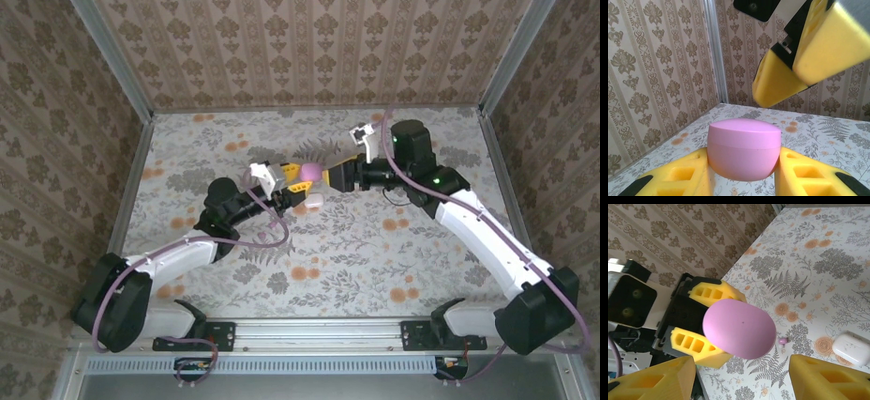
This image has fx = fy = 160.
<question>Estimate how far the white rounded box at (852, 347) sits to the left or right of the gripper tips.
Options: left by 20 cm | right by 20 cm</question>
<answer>right by 20 cm</answer>
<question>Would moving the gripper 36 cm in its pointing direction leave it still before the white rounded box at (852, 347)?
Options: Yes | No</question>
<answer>No</answer>
